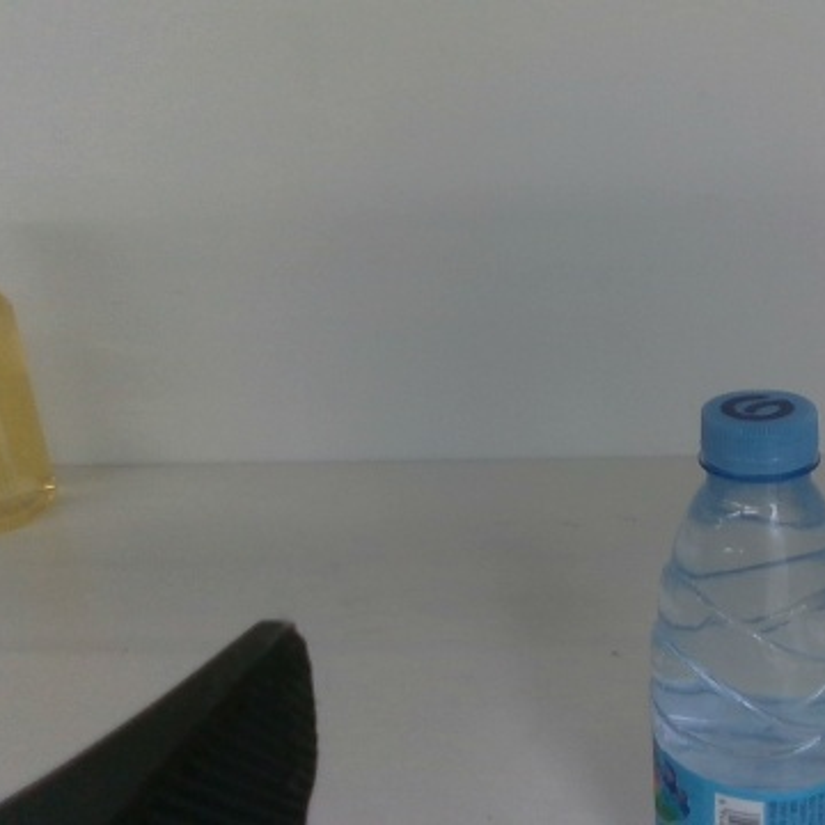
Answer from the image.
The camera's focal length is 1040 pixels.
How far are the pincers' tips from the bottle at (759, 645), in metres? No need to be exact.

0.17 m

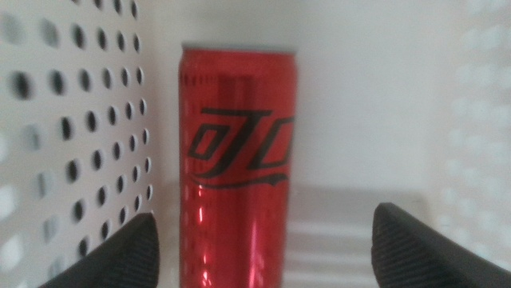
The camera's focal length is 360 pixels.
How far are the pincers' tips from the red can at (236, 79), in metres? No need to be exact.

0.07 m

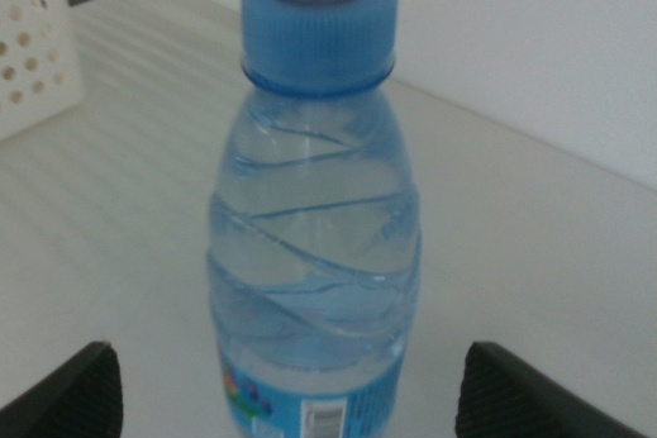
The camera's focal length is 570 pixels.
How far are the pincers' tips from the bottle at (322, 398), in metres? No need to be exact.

0.05 m

